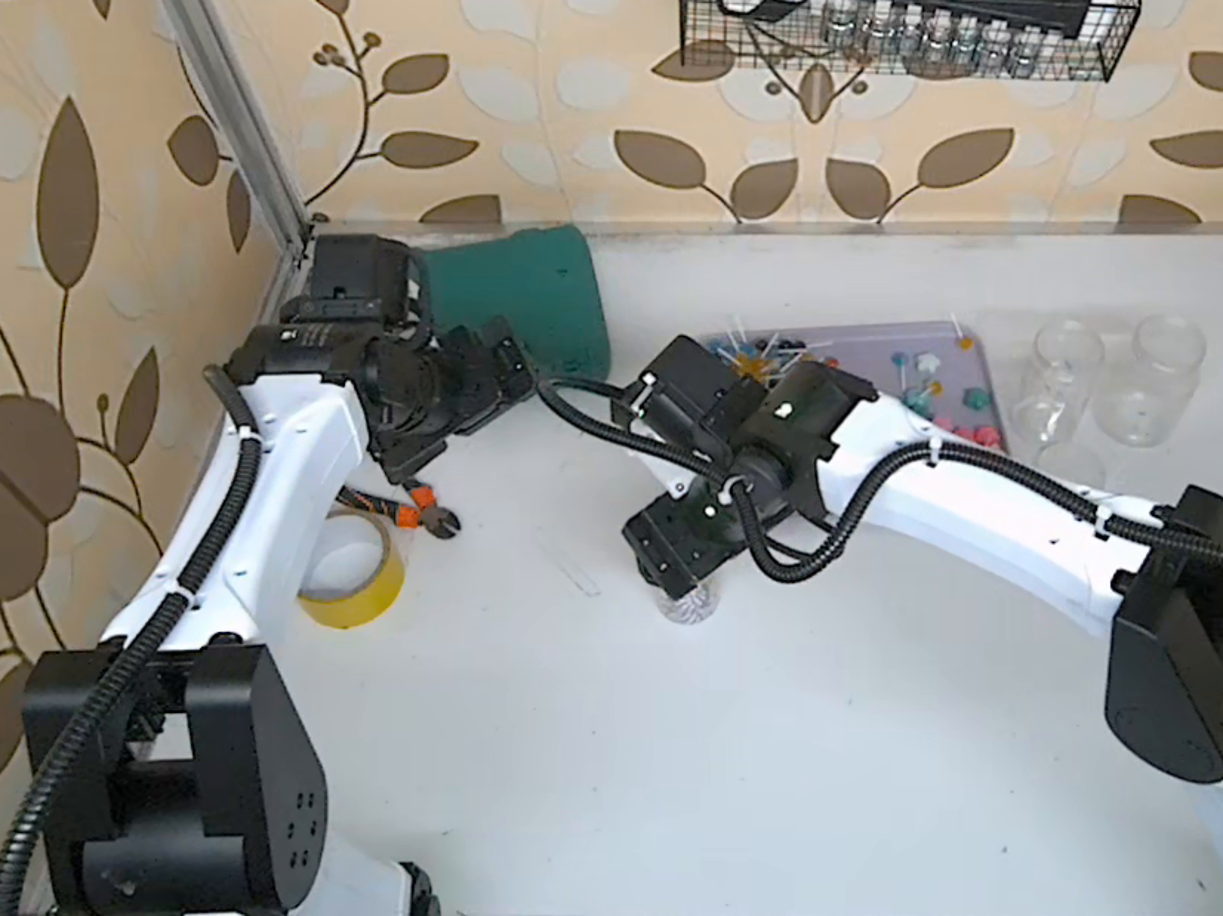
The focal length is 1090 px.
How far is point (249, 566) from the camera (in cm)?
48.4
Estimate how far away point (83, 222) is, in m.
0.916
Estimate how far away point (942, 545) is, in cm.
58.1
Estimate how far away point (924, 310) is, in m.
1.152
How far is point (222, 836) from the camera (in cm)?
43.9
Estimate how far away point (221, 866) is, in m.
0.445
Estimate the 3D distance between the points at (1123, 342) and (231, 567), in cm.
76.1
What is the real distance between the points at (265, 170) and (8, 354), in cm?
42.8
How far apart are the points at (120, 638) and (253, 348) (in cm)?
19.5
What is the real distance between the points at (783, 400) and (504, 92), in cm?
62.8
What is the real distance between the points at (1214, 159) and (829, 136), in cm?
42.1
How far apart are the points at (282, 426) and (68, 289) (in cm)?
45.6
